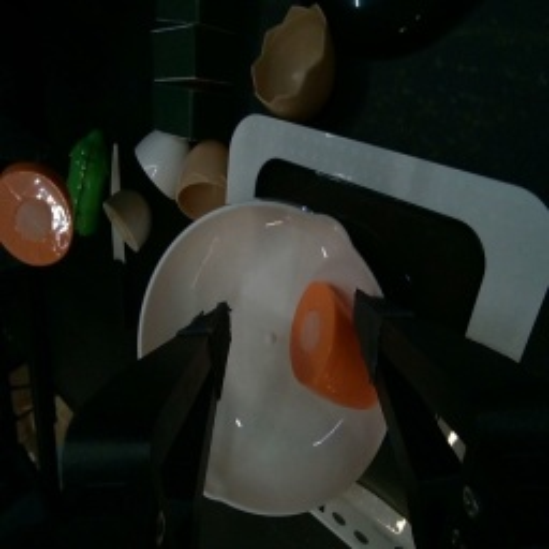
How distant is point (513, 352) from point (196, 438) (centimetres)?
About 12.5 cm.

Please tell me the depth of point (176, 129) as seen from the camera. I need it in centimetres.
The depth is 21.2 cm.

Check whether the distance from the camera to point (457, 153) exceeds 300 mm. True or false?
false

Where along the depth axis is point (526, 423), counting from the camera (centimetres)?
Around 7.0 cm.

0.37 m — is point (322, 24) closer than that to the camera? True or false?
true

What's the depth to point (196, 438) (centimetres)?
The camera is 11.0 cm from point (196, 438).

